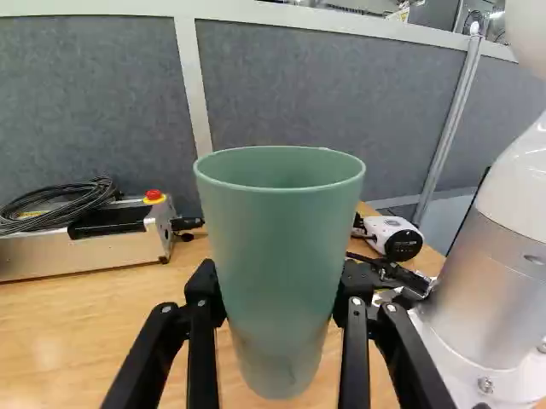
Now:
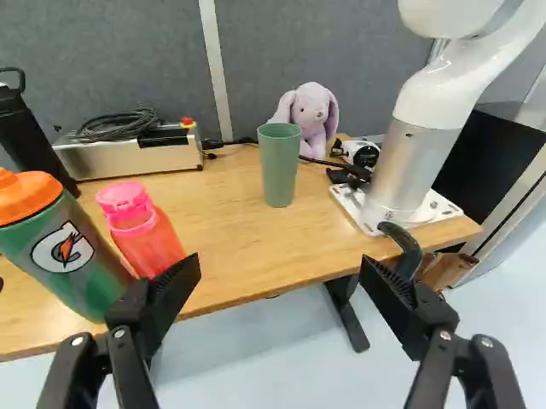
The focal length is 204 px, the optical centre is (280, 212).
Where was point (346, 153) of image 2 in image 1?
[373, 237]
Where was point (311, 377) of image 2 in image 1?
out of view
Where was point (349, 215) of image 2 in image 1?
hidden
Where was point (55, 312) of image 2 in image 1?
out of view
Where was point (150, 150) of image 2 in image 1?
[88, 242]
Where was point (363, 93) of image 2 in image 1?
[376, 154]
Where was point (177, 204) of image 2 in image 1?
[107, 342]
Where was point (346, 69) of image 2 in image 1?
[357, 130]
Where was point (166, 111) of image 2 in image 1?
[134, 178]
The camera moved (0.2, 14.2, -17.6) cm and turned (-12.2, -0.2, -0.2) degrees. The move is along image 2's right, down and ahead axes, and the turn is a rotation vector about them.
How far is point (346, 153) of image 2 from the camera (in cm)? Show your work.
Match in image 1: (373, 237)
Lens distortion: small
Without the rotation = (373, 237) rotated by (12.2, 0.2, 0.2) degrees = (374, 194)
Disparity in y = 194 - 153 = 41 px
Pixels from centre = 194 - 212 = -18 px
Depth = (focal length * move down - pixels from centre * move ahead) / disparity = (204 * 14.2 - (-18) * (-17.6)) / 41 = (2896.8 - 316.8) / 41 = 2580 / 41 = 62.9 cm
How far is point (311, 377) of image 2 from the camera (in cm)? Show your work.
Match in image 1: out of view, so can't triangulate
Depth: about 75.7 cm
